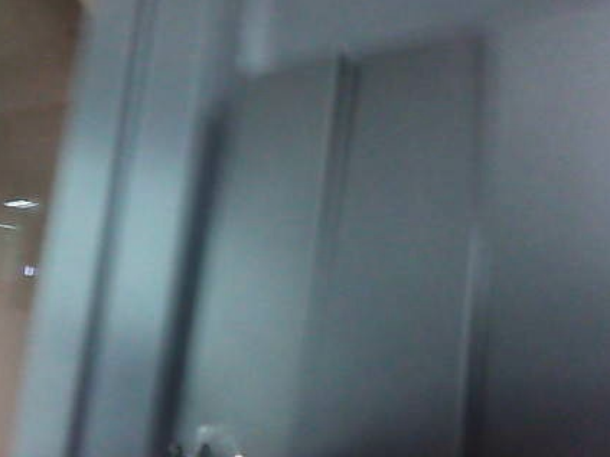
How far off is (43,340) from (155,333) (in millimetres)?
28

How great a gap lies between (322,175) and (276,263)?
1.8 centimetres

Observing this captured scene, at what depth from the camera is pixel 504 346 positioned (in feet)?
0.302

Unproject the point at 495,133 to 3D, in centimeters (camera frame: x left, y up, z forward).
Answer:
(-2.8, 1.4, 9.8)

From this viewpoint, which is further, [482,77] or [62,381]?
[62,381]

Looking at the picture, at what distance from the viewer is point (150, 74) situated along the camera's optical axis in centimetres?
15.8

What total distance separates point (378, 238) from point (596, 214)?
0.031m

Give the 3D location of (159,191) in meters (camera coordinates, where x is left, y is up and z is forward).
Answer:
(0.033, 0.008, 0.146)

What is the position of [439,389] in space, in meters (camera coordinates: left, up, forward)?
(-0.019, -0.023, 0.095)

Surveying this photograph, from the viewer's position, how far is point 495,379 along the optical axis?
0.301ft

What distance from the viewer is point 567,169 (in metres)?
0.092

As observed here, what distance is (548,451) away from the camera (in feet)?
0.287

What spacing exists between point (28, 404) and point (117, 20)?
0.096 meters

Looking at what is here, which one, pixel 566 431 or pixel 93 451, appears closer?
pixel 566 431

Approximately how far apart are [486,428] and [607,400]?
1.5 cm

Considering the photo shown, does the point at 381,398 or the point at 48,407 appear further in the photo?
the point at 48,407

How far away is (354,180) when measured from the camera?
110 mm

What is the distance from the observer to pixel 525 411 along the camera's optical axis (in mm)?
89

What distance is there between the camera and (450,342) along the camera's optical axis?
3.76 inches

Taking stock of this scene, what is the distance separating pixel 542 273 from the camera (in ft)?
0.300
